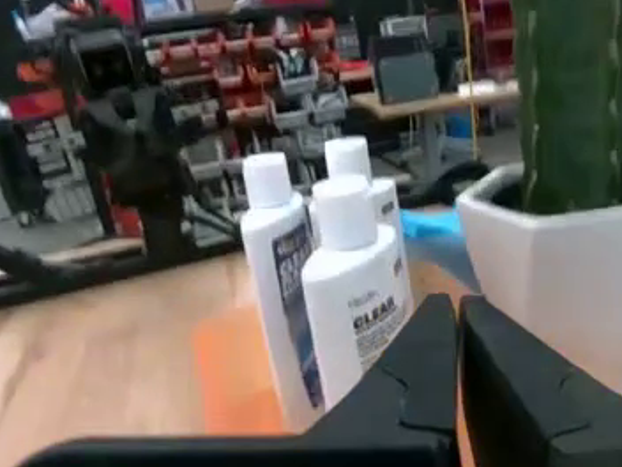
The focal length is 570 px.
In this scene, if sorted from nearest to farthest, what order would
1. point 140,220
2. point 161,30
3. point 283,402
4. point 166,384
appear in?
point 283,402, point 166,384, point 140,220, point 161,30

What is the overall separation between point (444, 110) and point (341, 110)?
16.40 inches

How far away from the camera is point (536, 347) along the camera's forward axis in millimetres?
77

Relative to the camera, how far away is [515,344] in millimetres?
78

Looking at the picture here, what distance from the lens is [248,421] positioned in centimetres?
41.2

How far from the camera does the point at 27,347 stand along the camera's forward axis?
604mm

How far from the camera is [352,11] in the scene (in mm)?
4434

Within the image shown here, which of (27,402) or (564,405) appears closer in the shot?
(564,405)

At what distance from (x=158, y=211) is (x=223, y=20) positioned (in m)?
1.624

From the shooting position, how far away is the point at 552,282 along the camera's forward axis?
0.990 ft

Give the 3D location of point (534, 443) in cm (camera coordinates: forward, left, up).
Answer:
(5.9, -2.4, -2.3)

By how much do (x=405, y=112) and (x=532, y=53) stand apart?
2.015 metres

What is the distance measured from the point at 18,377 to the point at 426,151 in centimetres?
229.0

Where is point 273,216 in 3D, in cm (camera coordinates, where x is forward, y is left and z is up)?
(34.1, 2.1, 1.0)

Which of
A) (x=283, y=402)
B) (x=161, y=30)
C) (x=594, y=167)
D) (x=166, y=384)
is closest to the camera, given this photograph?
(x=594, y=167)

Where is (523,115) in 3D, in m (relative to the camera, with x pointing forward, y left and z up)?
(0.329, -0.129, 0.071)

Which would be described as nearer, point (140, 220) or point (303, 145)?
point (140, 220)

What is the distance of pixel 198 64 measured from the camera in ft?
7.188

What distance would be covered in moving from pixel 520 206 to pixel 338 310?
177 mm

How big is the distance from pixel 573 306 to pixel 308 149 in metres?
2.035

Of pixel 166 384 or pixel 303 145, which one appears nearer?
pixel 166 384

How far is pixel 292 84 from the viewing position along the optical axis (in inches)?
87.09

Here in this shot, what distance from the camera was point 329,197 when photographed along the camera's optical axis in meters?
0.257
